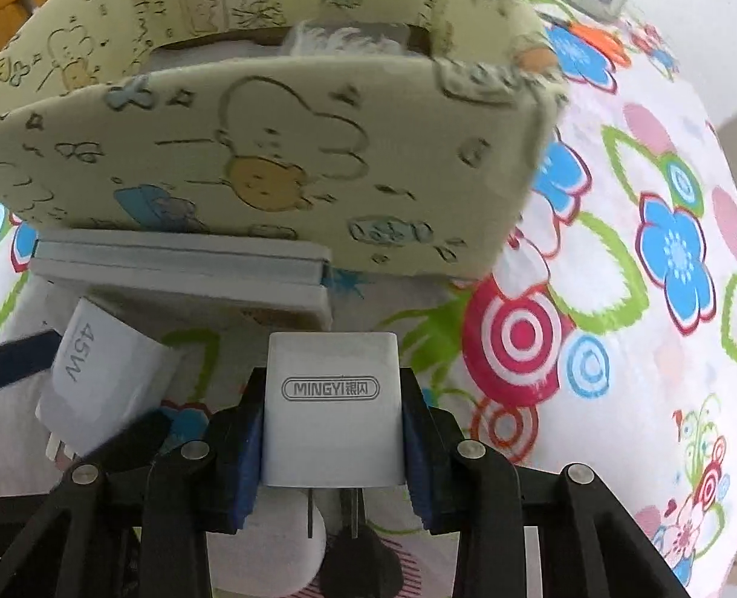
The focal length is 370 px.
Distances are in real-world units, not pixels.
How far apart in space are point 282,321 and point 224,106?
0.256 feet

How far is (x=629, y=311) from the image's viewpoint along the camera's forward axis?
15.0 cm

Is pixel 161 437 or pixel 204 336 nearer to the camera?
pixel 161 437

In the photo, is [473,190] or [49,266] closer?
[473,190]

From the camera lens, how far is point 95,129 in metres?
0.06

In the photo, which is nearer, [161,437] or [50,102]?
[50,102]

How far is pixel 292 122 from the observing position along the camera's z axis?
63 mm

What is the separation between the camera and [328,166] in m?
0.08

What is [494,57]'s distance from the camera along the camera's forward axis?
7.8 centimetres

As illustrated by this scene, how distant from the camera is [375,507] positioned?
0.12 meters

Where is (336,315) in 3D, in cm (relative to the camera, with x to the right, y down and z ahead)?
(-1.2, 0.6, 14.4)

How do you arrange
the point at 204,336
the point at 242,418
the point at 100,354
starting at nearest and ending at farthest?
the point at 242,418 < the point at 100,354 < the point at 204,336

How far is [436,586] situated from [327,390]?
0.328 ft

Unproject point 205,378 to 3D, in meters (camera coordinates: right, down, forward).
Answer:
(-0.063, 0.032, 0.133)

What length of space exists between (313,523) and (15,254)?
0.22m

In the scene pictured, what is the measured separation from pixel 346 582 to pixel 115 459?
0.09 metres

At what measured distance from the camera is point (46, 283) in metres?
0.14

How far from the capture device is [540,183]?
0.545 ft

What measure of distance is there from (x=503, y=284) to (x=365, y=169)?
0.10 meters

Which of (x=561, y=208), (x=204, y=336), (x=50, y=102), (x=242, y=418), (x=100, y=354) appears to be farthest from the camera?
(x=561, y=208)

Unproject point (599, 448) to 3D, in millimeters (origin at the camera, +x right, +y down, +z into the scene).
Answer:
(103, 66, 131)

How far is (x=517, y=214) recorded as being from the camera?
0.09 m

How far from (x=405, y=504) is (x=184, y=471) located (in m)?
0.09
